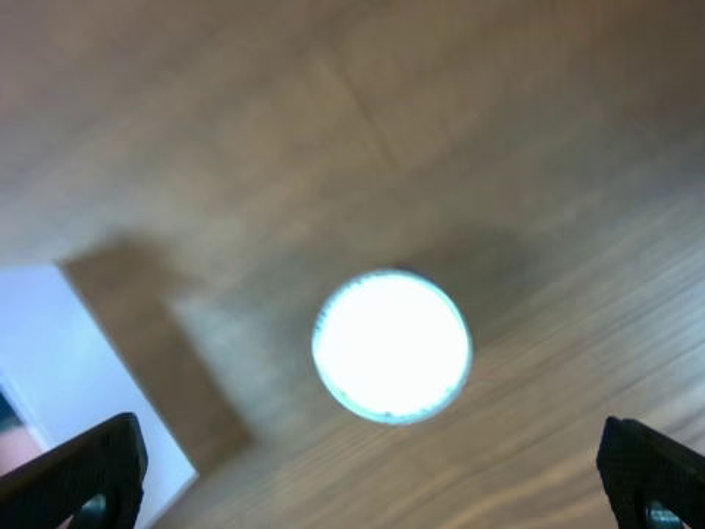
**Find the depth of the spot at (146, 269).**
Around 35.2 cm.

**Find the depth of the spot at (417, 268).**
Around 32.1 cm.

**Find the depth of the spot at (381, 244).**
Around 32.4 cm.

**Find the depth of the spot at (91, 479).**
Around 8.0 cm.

